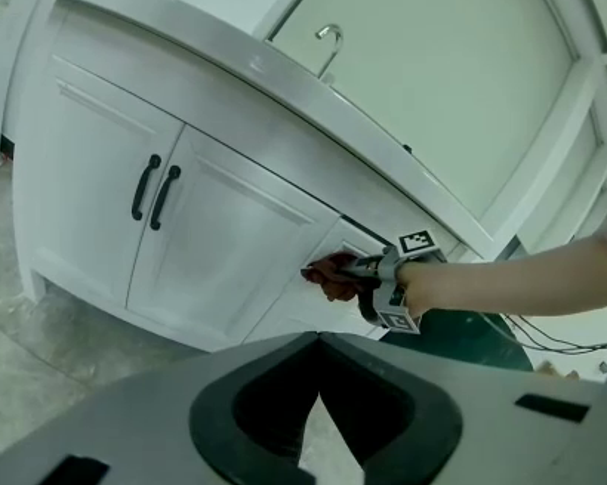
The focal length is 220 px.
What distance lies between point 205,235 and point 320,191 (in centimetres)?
21.9

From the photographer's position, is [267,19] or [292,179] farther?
[267,19]

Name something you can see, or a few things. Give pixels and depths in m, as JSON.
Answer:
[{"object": "sink cabinet", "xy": [203, 229], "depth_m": 0.377}, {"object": "tap", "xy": [338, 40], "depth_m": 0.491}]

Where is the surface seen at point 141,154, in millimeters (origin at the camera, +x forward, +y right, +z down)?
(296, -259, -136)

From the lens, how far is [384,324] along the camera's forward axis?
1.144 ft

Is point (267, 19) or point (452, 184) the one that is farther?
point (452, 184)

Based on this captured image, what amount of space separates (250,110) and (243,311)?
404 millimetres

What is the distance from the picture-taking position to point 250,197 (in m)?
0.357

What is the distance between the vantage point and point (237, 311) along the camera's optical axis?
0.487 metres

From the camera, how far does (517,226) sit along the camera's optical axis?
1.122m

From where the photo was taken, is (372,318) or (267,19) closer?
(372,318)

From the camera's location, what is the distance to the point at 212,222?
1.221ft

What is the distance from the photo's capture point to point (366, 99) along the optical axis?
0.826 m

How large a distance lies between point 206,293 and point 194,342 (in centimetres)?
19.7

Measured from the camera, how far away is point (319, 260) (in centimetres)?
43.2

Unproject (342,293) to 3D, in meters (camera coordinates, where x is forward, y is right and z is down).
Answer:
(0.427, 0.076, 0.100)

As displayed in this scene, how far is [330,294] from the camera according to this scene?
0.432 m

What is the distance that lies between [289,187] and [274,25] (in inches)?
31.98
